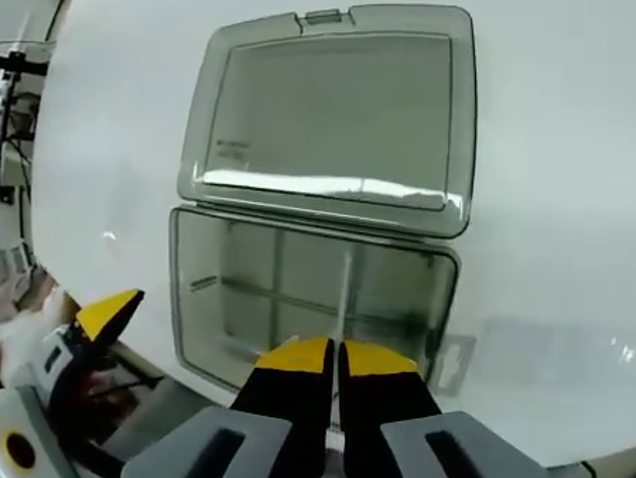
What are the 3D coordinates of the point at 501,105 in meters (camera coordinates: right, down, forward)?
(0.102, -0.072, 0.132)

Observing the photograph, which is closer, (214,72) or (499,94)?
(499,94)

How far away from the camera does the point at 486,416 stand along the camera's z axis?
0.520ft

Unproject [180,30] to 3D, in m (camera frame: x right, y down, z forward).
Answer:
(-0.135, -0.190, 0.209)

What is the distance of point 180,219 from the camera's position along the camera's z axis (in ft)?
0.56

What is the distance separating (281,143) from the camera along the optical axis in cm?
15.4

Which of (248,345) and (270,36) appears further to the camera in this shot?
(248,345)

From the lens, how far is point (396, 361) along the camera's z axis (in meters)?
0.10

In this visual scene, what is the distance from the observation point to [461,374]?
0.16 metres

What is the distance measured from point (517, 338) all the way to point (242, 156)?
0.653ft

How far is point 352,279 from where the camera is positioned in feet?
0.58

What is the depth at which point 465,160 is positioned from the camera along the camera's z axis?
115 millimetres

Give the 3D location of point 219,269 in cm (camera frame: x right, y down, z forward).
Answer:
(-7.4, 2.4, 21.6)

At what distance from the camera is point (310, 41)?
0.14 m

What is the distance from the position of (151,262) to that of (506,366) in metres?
0.30

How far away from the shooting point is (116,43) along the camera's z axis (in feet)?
0.83

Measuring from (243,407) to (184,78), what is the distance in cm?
24.7

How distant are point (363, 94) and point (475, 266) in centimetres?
11.2

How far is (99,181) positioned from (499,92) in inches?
15.43

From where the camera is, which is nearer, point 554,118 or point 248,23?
point 554,118

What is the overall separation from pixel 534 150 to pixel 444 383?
154 millimetres
